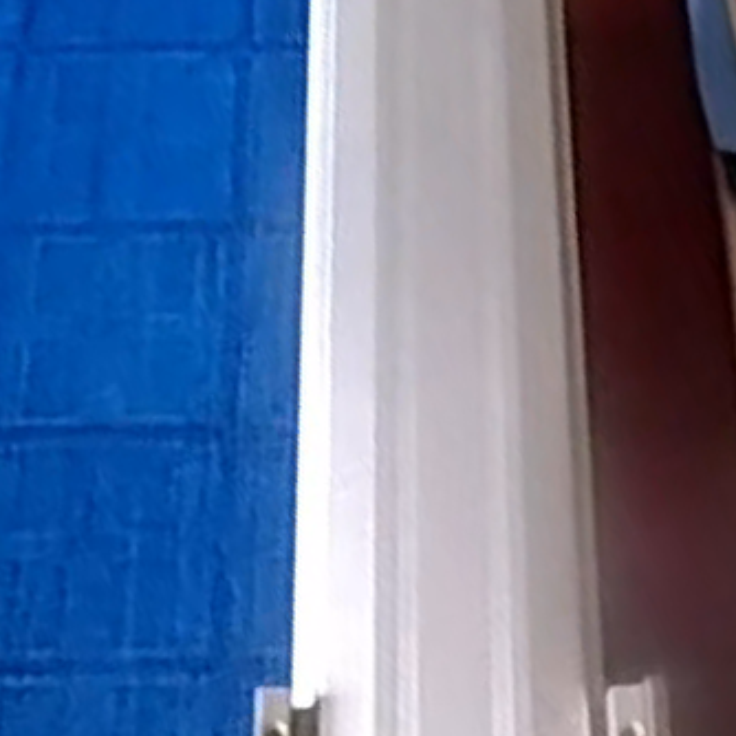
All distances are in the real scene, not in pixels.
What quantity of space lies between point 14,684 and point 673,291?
0.987 feet

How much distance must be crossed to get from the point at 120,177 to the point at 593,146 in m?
0.203

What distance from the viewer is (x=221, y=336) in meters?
0.700

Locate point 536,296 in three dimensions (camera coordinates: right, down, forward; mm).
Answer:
(55, -23, 559)

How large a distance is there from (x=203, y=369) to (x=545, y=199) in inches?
6.95

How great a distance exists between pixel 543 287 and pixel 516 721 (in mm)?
153

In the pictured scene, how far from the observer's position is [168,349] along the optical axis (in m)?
0.700

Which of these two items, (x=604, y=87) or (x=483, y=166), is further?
(x=604, y=87)

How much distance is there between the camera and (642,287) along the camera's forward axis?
69.2cm

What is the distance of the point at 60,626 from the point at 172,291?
155 millimetres

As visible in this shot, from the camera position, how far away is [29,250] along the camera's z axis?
2.397 ft

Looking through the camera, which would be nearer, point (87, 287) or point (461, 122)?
point (461, 122)

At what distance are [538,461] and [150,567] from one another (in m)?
0.189

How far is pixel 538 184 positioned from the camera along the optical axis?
0.583 m

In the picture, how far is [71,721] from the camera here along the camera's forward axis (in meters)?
0.614

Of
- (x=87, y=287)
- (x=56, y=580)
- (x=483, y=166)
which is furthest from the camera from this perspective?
(x=87, y=287)

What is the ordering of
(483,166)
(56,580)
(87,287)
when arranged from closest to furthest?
(483,166) → (56,580) → (87,287)

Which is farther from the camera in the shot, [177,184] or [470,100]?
[177,184]

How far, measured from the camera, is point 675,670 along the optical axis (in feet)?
2.009

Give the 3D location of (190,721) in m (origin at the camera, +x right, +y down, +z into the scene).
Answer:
(-0.065, 0.128, 0.612)

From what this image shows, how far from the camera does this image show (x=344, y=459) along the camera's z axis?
1.760 ft

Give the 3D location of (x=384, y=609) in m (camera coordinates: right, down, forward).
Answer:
(0.005, 0.071, 0.497)

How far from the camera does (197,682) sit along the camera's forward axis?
0.621 m
